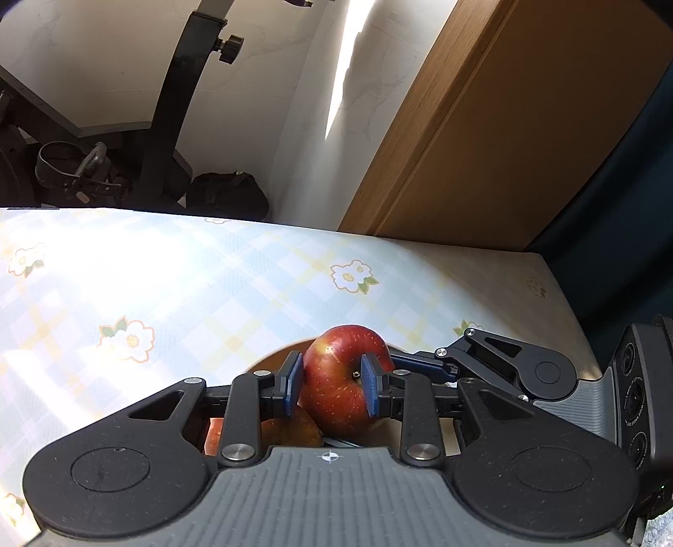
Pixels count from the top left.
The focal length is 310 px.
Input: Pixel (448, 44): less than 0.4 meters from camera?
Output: Yes.
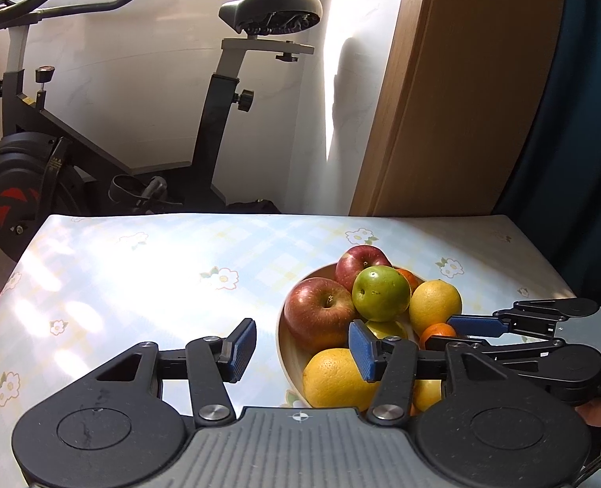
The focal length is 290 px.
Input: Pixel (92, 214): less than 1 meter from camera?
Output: Yes.
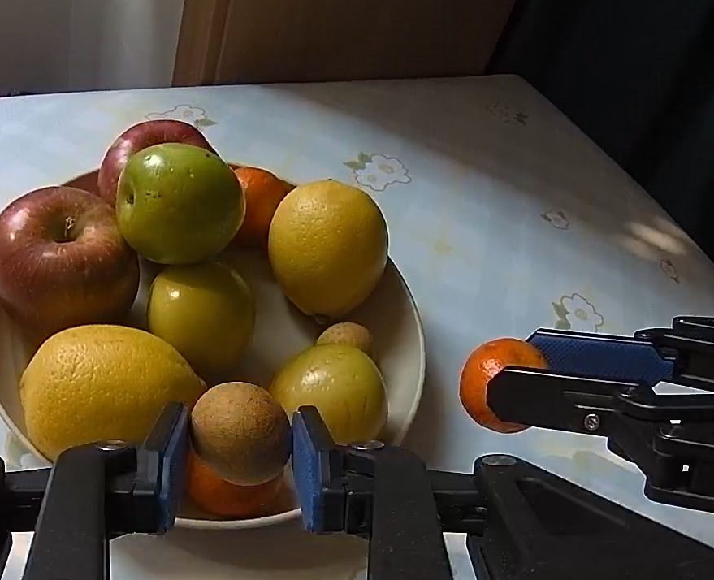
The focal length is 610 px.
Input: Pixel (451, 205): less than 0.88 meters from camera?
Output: Yes.
